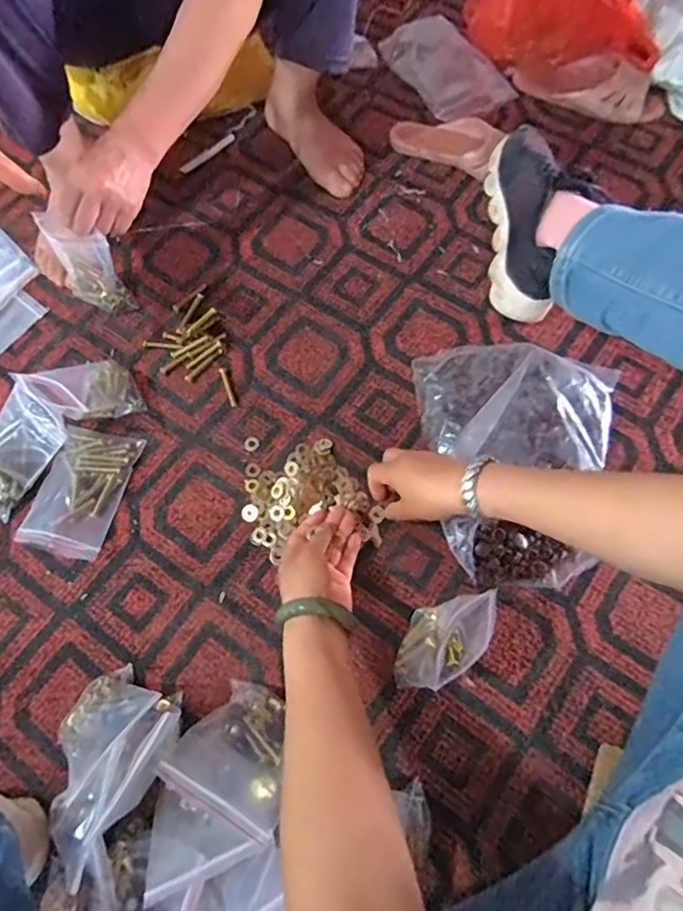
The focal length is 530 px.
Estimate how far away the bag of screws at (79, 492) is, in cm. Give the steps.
Opposite edges: (107, 433), (54, 556)
True size ≈ 15.1 cm
Apparent size = √((107 − 54)² + (556 − 433)²) = 134 px
Distance from the camera = focal length × true size / apparent size = 530 × 15.1 / 134 = 59.7 cm
